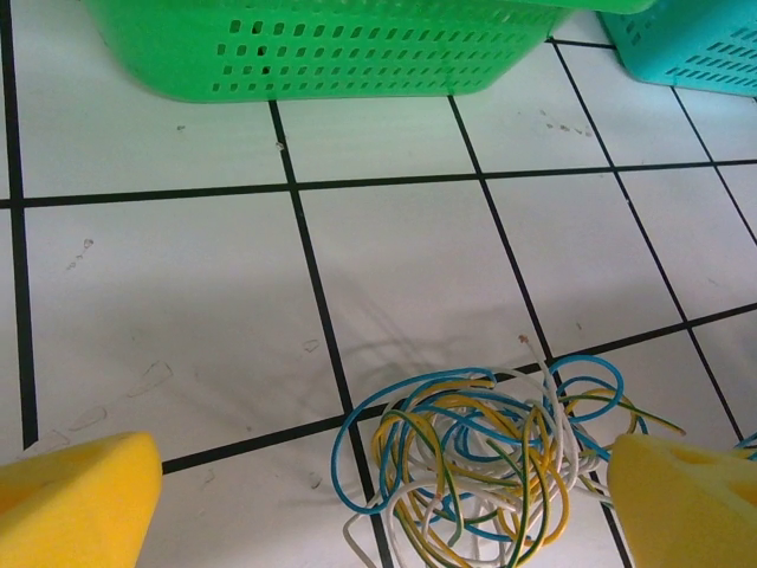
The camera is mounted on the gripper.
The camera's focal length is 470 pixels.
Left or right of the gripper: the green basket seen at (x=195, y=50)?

Left.

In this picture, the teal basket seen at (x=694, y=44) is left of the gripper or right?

Right.

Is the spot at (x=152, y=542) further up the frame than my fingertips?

No.

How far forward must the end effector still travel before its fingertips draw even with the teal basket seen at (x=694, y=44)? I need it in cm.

Approximately 25.1 centimeters.

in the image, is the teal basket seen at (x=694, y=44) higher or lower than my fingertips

Higher.

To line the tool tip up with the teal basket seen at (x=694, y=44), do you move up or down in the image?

Up.

